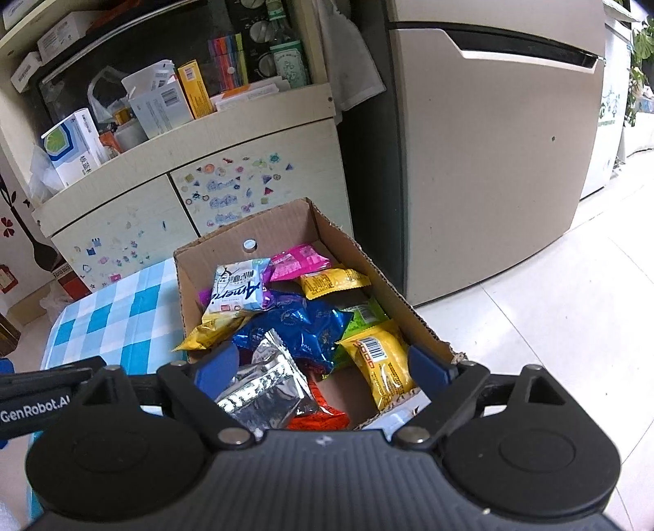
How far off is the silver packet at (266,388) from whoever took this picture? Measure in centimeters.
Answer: About 21.4 cm.
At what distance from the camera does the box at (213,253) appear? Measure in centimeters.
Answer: About 37.1 cm.
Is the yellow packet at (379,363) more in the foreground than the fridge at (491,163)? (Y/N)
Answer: Y.
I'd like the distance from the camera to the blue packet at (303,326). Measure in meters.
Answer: About 0.250 m.
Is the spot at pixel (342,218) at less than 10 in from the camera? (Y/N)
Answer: N.
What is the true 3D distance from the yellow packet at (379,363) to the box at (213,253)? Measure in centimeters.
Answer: About 24.9 cm.
